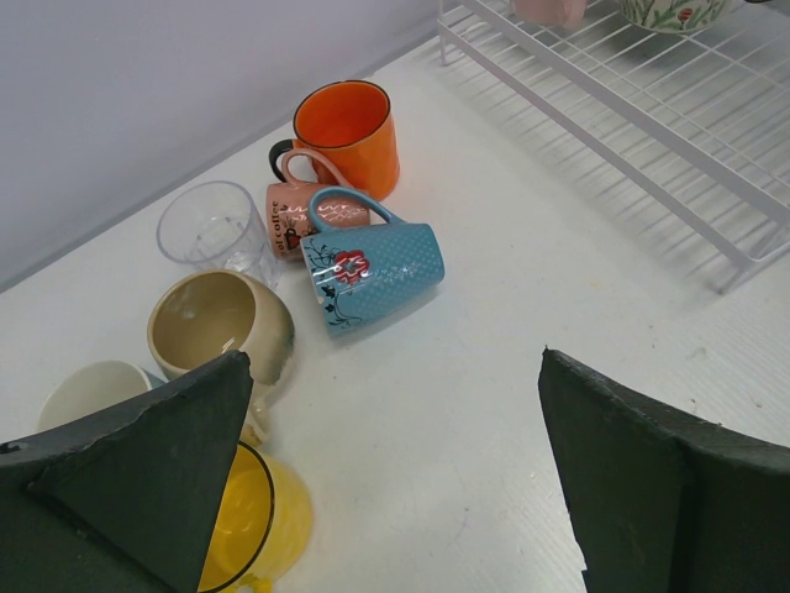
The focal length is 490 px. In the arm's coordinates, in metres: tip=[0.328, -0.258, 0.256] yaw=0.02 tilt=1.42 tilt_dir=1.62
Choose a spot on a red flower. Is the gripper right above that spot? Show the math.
Red flower: pixel (349, 267)
Spot straight below the gripper: (441, 492)
Gap right in the picture ≈ -0.058 m
Gap up in the picture ≈ 0.144 m
Picture right, in the arm's axes = (cos(yaw), sin(yaw)) = (cos(0.02), sin(0.02)) = (1.000, 0.020)
Picture up, in the arm's axes = (-sin(yaw), cos(yaw)) = (-0.020, 1.000)
Move = gap right × picture right + gap up × picture up = -0.058 × (1.000, 0.020) + 0.144 × (-0.020, 1.000) = (-0.061, 0.143) m
Target = tip + move = (0.328, -0.258) + (-0.061, 0.143) = (0.267, -0.115) m
Length of the move = √((-0.061)² + 0.143²) = 0.155 m
Lined up (within 0.02 m)? 0.155 ≥ 0.02, so no
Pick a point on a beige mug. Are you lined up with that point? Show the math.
Beige mug: pixel (221, 328)
Spot straight below the gripper: (441, 492)
Gap right in the picture ≈ -0.178 m
Gap up in the picture ≈ 0.126 m
Picture right, in the arm's axes = (cos(yaw), sin(yaw)) = (cos(0.02), sin(0.02)) = (1.000, 0.020)
Picture up, in the arm's axes = (-sin(yaw), cos(yaw)) = (-0.020, 1.000)
Move = gap right × picture right + gap up × picture up = -0.178 × (1.000, 0.020) + 0.126 × (-0.020, 1.000) = (-0.181, 0.122) m
Target = tip + move = (0.328, -0.258) + (-0.181, 0.122) = (0.147, -0.136) m
Length of the move = √((-0.181)² + 0.122²) = 0.218 m
Lined up (within 0.02 m)? 0.218 ≥ 0.02, so no
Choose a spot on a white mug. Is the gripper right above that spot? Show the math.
White mug: pixel (87, 388)
Spot straight below the gripper: (441, 492)
Gap right in the picture ≈ -0.234 m
Gap up in the picture ≈ 0.053 m
Picture right, in the arm's axes = (cos(yaw), sin(yaw)) = (cos(0.02), sin(0.02)) = (1.000, 0.020)
Picture up, in the arm's axes = (-sin(yaw), cos(yaw)) = (-0.020, 1.000)
Move = gap right × picture right + gap up × picture up = -0.234 × (1.000, 0.020) + 0.053 × (-0.020, 1.000) = (-0.235, 0.048) m
Target = tip + move = (0.328, -0.258) + (-0.235, 0.048) = (0.093, -0.210) m
Length of the move = √((-0.235)² + 0.048²) = 0.240 m
Lined up (within 0.02 m)? 0.240 ≥ 0.02, so no
